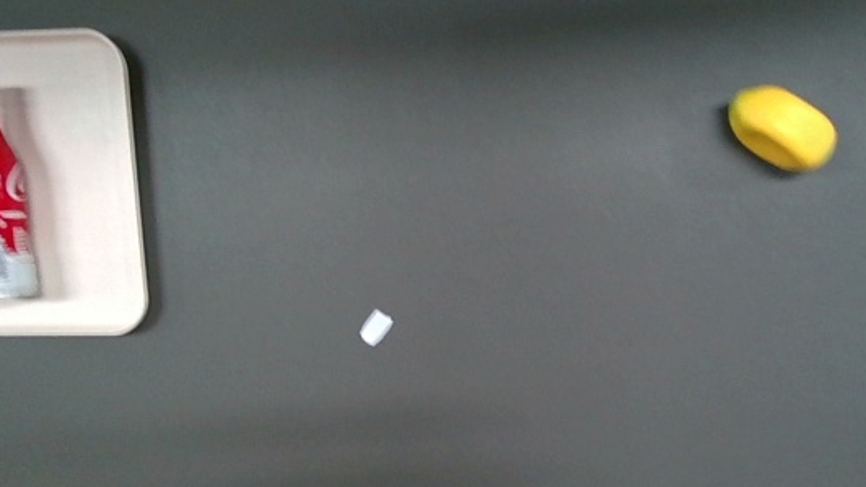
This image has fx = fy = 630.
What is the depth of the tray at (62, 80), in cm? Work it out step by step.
Physical size ≈ 27.8 cm
Edge pixels: (61, 30), (61, 334)
Apparent size = 334 - 30 = 304 px
Distance = focal length * physical size / apparent size = 630 * 27.8 / 304 = 57.6 cm
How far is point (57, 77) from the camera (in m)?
0.564
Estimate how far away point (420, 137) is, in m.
0.553
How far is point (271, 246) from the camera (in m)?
0.570
